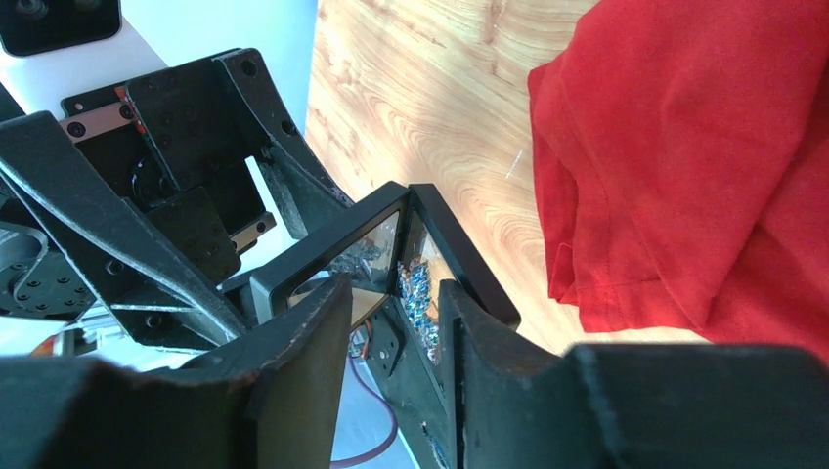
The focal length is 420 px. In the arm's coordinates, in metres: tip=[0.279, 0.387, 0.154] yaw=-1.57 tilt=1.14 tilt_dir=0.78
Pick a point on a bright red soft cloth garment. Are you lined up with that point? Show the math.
Bright red soft cloth garment: pixel (680, 95)
Spot straight below the gripper: (595, 244)
Offset right in the image: about 0.044 m
Offset up in the image: about 0.065 m
Image right, in the arm's axes = (cos(yaw), sin(yaw)) = (cos(-1.57), sin(-1.57)) = (0.001, -1.000)
Image up, in the arm's axes = (-sin(yaw), cos(yaw)) = (1.000, 0.001)
Move = offset right * image right + offset up * image up = 0.044 * (0.001, -1.000) + 0.065 * (1.000, 0.001) = (0.065, -0.044) m
Target = tip + move = (0.279, 0.387) + (0.065, -0.044) = (0.344, 0.343) m
Length of the move = sqrt(0.065^2 + (-0.044)^2) = 0.078 m
Lined up (within 0.02 m)? 0.078 >= 0.02, so no
